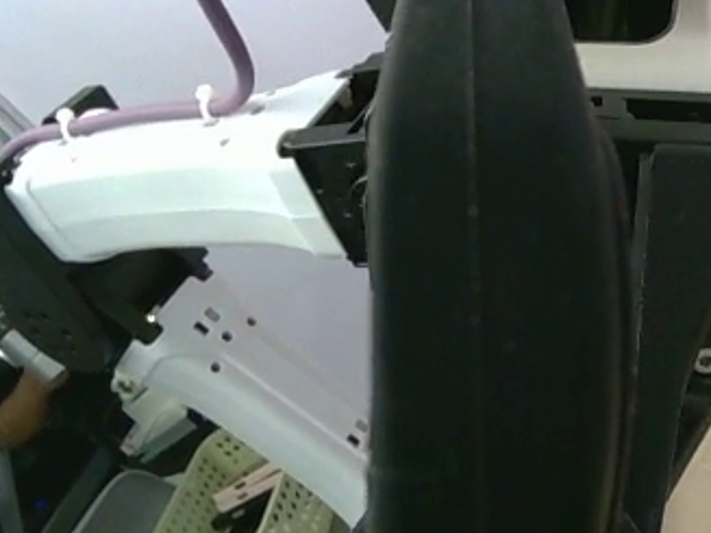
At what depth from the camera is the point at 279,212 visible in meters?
0.33

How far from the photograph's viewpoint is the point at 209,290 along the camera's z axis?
0.49 meters

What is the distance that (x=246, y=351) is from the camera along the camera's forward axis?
48.8 centimetres

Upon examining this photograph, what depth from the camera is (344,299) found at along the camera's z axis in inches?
33.63

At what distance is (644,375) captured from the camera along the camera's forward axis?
0.13 m

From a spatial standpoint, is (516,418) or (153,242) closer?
(516,418)

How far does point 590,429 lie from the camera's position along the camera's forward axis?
0.05 meters

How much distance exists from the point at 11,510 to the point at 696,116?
3.79 meters

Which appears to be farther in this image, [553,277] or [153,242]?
[153,242]

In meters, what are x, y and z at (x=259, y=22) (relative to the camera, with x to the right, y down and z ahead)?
(-0.078, -0.201, 0.714)

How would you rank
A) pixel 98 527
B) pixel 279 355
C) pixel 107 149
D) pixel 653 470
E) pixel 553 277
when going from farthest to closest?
pixel 98 527, pixel 279 355, pixel 107 149, pixel 653 470, pixel 553 277

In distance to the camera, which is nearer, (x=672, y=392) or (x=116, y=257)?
(x=672, y=392)

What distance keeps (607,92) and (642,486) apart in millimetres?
87

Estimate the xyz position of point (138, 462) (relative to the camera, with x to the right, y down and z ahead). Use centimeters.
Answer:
(-35.5, 32.4, 149.8)

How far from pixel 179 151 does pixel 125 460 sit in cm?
126.1

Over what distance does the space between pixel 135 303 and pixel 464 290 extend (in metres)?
0.43

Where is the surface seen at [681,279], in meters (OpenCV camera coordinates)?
(0.054, 0.002, 0.135)

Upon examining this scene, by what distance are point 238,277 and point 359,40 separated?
283mm

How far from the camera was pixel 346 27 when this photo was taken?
0.70 meters

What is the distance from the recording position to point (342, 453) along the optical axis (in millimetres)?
491

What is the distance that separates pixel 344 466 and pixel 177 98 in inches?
16.18

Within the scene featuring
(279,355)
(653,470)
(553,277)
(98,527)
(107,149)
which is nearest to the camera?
(553,277)

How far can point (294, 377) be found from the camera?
496 mm
